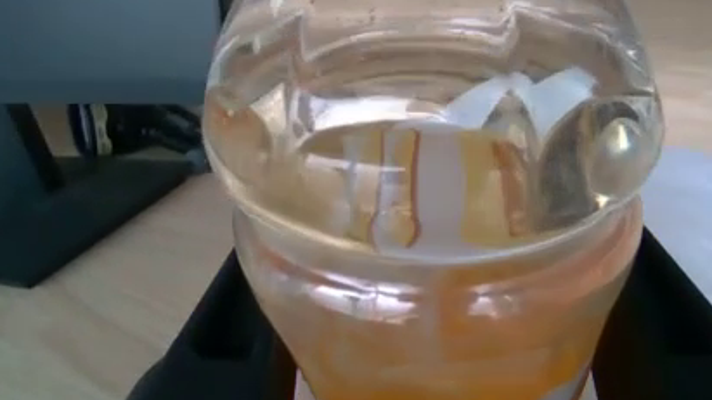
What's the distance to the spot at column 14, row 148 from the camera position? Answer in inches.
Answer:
19.0 in
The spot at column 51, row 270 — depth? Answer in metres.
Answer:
0.397 m
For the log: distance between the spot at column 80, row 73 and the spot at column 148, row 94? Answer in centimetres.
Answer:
5.6 cm
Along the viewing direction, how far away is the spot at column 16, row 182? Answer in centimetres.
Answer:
50.3 cm
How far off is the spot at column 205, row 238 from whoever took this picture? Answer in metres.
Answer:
0.416 m
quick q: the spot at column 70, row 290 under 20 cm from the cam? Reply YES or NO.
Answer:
NO
